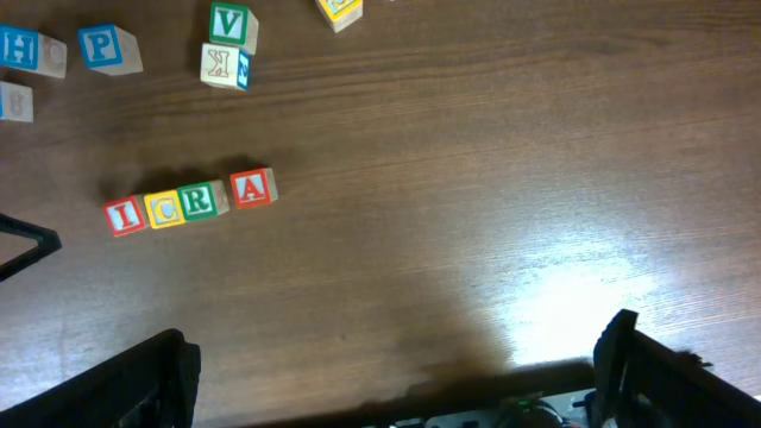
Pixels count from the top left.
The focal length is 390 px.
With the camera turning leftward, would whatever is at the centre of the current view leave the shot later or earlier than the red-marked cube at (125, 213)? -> Earlier.
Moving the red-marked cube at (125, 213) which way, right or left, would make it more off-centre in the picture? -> Left.
